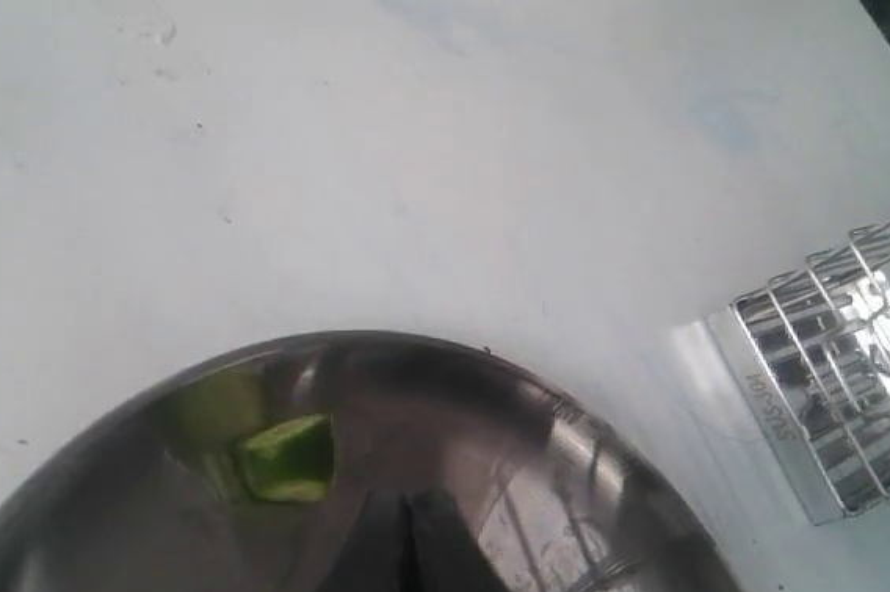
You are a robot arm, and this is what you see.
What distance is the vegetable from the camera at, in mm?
It's 226 millimeters away.
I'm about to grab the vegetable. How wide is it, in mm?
Roughly 29 millimeters.
